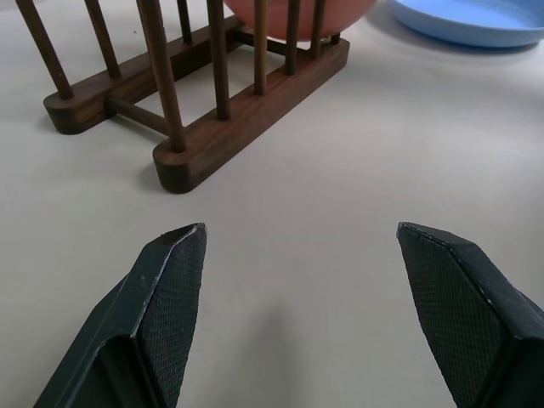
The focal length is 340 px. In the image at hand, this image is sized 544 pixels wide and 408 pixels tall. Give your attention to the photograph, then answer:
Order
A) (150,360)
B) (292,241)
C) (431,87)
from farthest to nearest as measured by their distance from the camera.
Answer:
(431,87)
(292,241)
(150,360)

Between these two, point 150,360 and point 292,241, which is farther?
point 292,241

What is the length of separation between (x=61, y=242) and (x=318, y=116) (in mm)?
183

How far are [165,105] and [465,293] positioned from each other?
14.8 cm

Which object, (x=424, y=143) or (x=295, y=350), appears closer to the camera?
(x=295, y=350)

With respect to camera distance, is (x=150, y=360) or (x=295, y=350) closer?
(x=150, y=360)

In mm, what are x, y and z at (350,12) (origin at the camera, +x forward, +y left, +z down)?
(259, -61, -151)

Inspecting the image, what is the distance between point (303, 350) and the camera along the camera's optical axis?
0.413 ft

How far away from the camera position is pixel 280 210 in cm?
17.9

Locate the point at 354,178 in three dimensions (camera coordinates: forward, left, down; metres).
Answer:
(0.200, -0.048, -0.016)

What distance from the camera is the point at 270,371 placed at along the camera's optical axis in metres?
0.12

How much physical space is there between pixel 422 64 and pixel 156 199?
0.917 ft

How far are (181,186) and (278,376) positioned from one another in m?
0.11

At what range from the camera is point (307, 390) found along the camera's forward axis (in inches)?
4.55

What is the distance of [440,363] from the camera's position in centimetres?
7.9

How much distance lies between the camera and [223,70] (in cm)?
18.2

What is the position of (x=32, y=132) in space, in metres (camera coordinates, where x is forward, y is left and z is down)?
(0.219, 0.159, -0.049)

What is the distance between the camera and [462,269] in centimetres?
7.0

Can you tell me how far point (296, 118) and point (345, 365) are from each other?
0.570ft

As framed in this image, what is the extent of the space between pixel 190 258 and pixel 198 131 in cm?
11.8

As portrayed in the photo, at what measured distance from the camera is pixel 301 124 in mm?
240

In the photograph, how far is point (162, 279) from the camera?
70 mm

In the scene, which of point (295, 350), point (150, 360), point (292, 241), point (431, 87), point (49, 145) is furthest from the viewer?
point (431, 87)
